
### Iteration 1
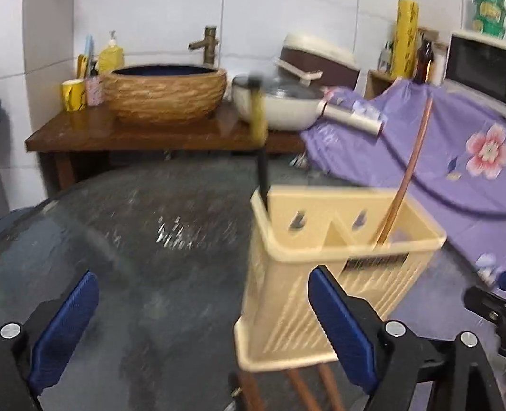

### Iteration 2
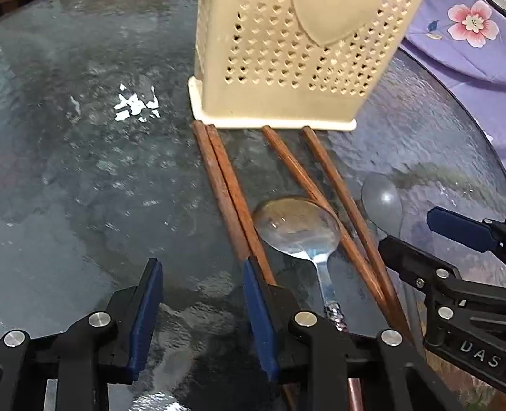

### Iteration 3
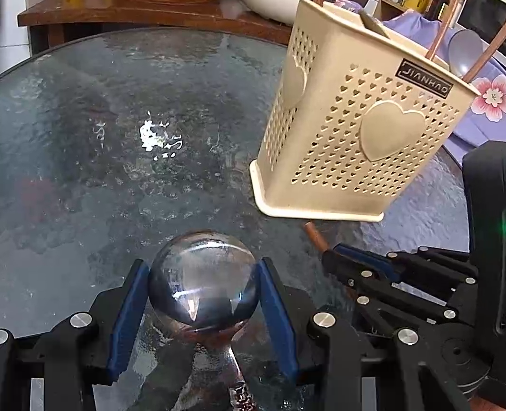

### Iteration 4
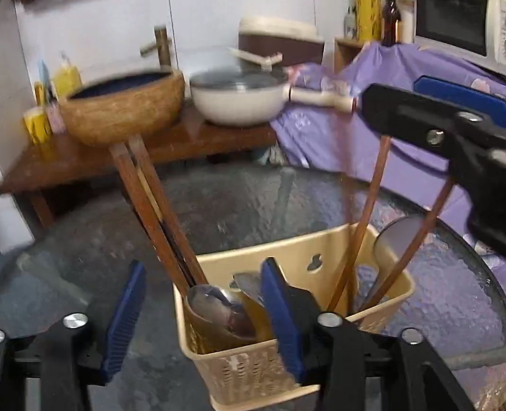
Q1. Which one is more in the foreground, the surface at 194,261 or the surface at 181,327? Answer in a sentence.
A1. The surface at 181,327 is nearer.

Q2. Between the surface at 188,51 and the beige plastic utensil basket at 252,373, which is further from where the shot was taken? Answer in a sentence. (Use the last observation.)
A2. The farther one is the surface at 188,51.

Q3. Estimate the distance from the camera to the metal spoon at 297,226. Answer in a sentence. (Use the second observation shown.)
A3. It's roughly 15.6 cm from the lens.

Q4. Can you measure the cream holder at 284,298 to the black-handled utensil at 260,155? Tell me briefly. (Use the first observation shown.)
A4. Approximately 9.2 cm.

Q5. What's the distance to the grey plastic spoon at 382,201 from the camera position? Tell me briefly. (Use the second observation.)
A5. Around 19.6 cm.

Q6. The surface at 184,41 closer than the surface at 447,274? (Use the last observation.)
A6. nope

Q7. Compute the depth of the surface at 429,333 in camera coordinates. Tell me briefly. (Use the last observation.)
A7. Depth: 28.4 cm.

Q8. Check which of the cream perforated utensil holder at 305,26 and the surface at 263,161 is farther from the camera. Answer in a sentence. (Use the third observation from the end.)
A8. The surface at 263,161 is deeper.

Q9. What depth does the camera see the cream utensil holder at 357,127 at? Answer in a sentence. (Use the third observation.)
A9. That's 17.3 cm.

